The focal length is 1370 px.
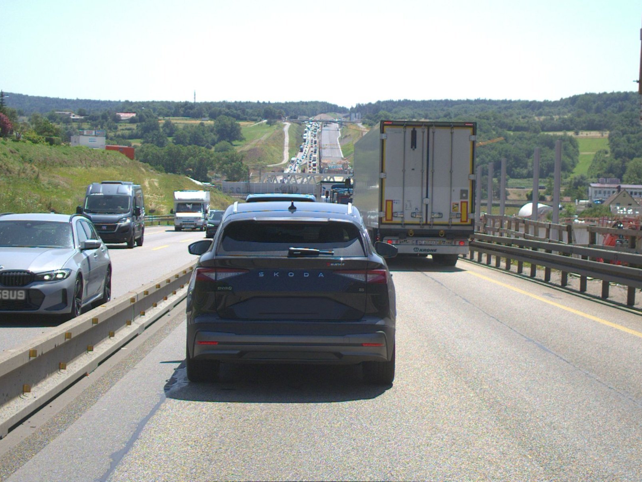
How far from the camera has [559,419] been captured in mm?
10439

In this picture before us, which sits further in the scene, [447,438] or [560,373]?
[560,373]

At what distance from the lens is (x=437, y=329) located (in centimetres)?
1821

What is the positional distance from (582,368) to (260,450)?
235 inches

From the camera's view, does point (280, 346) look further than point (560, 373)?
No

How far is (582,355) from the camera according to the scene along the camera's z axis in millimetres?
15189

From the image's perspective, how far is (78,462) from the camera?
8355 millimetres

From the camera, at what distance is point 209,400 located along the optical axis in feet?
36.9

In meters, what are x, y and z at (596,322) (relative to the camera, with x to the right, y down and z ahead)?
(3.95, 1.16, 19.77)

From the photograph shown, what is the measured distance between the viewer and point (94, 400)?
36.4ft

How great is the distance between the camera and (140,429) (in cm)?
960

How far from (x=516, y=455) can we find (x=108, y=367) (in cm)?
539

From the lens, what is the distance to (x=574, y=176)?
54991mm

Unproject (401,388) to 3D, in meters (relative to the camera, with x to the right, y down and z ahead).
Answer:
(0.67, 1.22, 11.52)

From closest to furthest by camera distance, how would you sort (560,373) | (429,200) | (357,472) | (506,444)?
(357,472) < (506,444) < (560,373) < (429,200)

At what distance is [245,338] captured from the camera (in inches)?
430

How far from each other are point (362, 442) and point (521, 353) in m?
6.45

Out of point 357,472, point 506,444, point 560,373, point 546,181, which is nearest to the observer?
point 357,472

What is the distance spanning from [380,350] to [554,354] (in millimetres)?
4775

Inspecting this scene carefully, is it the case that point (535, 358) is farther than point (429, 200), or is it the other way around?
point (429, 200)

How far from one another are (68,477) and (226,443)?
1.49 meters

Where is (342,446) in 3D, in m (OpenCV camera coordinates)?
(0.14, 1.35, 9.07)

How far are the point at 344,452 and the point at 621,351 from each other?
7.76 meters
